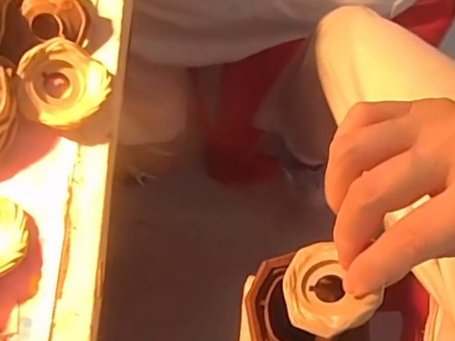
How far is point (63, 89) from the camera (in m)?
0.27
